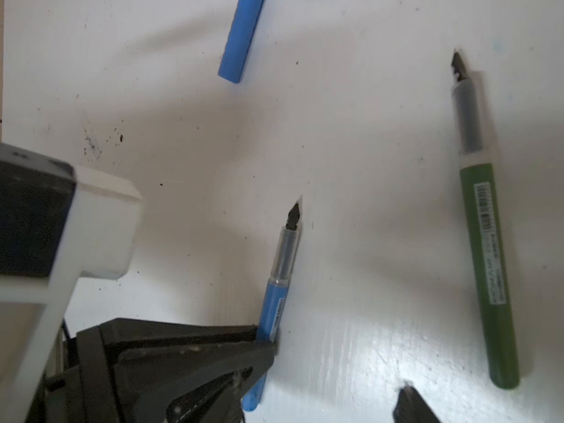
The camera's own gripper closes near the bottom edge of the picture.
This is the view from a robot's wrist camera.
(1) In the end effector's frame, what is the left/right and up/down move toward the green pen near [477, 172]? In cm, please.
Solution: Shift 6.2 centimetres to the right and 5.4 centimetres up.
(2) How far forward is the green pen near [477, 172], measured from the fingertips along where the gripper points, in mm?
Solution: The green pen near [477, 172]: 51 millimetres.
